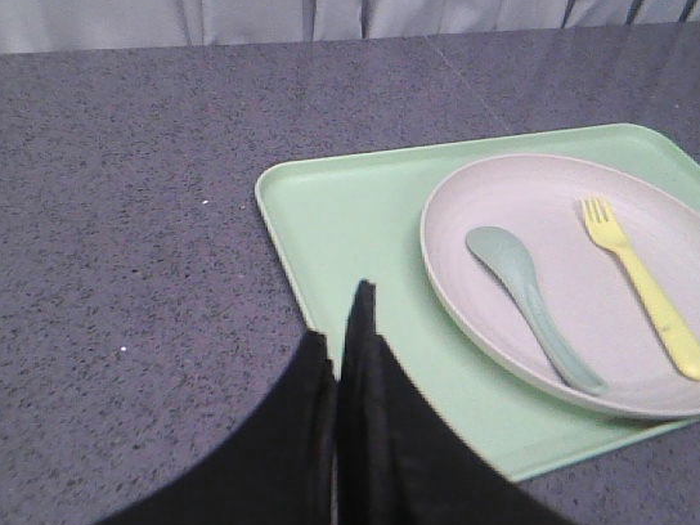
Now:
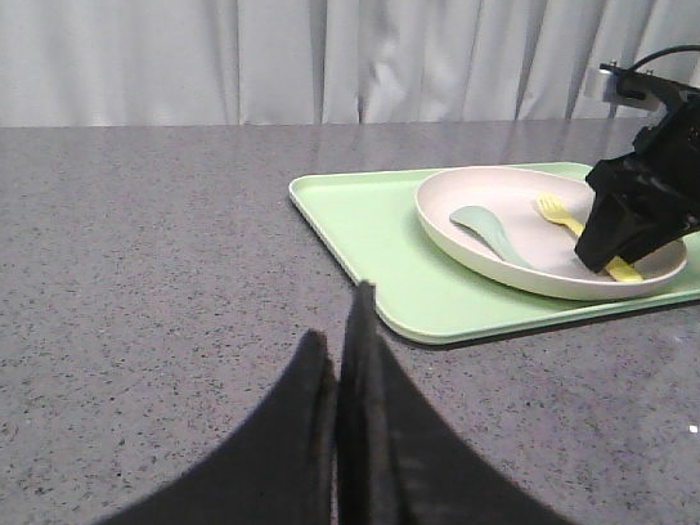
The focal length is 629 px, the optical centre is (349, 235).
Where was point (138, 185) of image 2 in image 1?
[54, 176]
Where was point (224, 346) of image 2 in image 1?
hidden
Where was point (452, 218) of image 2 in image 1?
[468, 244]
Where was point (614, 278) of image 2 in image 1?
[675, 365]
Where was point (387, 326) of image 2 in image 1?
hidden
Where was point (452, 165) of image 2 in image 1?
[476, 122]
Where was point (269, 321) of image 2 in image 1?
hidden
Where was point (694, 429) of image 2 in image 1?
out of view
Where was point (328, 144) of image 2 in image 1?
[318, 83]
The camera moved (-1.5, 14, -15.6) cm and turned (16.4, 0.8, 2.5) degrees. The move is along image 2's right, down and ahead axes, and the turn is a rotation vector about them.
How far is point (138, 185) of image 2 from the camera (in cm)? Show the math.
Same point in image 1: (54, 176)
Lens distortion: small
With the camera's turn undone = (54, 176) rotated by (-16.4, -0.8, -2.5) degrees = (40, 372)
Shift in y = 372 - 185 = 187 px
Pixels from centre = 372 - 235 = 137 px
Depth = (focal length × move down - pixels from centre × move ahead) / shift = (629 × 14 - 137 × (-15.6)) / 187 = (8806 - (-2137.2)) / 187 = 10943.2 / 187 = 58.5 cm
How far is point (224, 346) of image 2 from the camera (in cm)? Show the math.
Same point in image 1: hidden, so can't triangulate
Depth ≈ 38.8 cm
